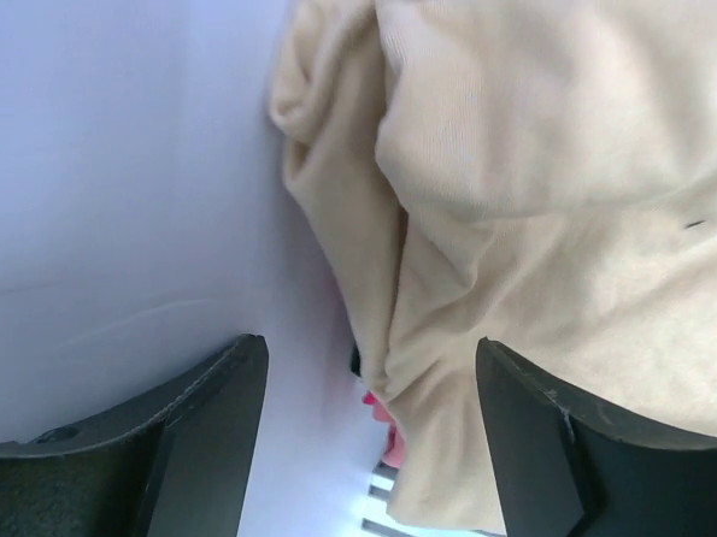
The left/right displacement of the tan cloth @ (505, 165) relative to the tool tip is 0.03 metres right.
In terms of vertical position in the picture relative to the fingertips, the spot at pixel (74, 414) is further down.
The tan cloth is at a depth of 0.11 metres.
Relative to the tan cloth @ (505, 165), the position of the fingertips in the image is lower.
